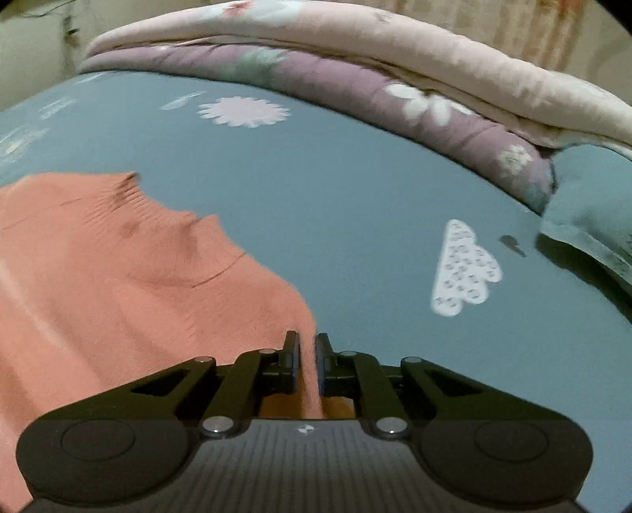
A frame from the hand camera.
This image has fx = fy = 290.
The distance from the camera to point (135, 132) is 34.3 centimetres.
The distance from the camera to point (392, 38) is 35.6 centimetres.
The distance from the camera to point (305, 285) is 20.7 centimetres.
